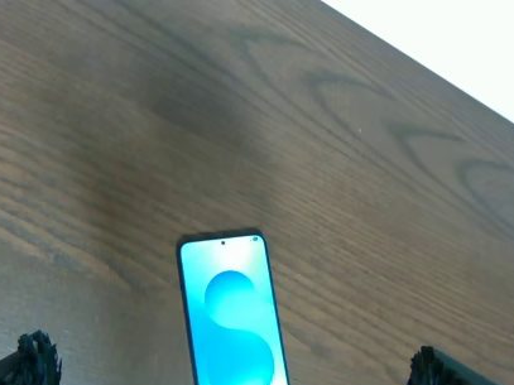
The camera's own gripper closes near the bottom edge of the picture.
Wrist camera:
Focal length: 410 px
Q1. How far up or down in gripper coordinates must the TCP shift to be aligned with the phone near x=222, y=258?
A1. Go 4 inches down.

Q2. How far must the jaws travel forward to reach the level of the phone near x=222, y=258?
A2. Roughly 8 inches ahead of the tips.

